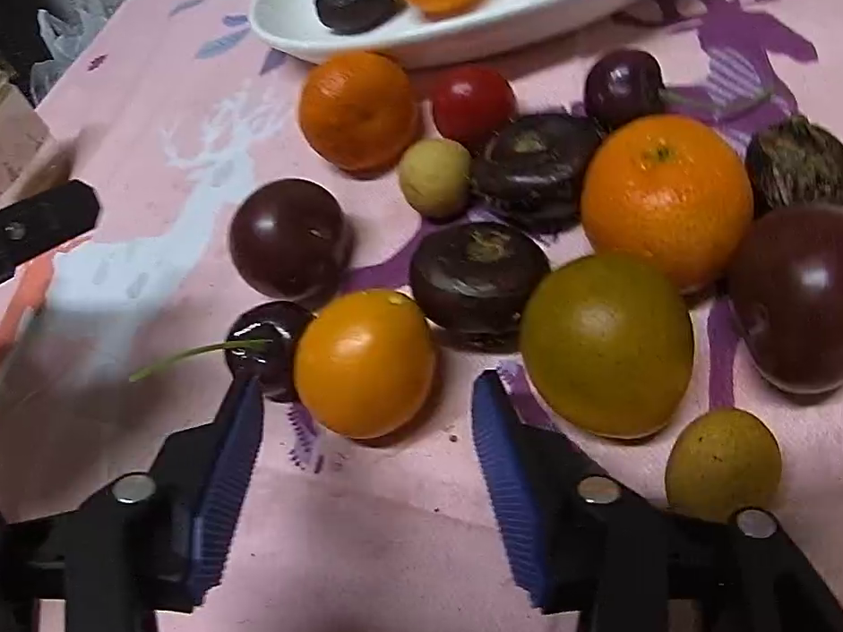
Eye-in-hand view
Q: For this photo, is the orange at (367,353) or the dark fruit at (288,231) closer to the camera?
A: the orange
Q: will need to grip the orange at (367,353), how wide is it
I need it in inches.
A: 1.4 in
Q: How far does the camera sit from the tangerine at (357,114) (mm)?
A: 188 mm
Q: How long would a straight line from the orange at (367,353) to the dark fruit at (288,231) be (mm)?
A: 55 mm
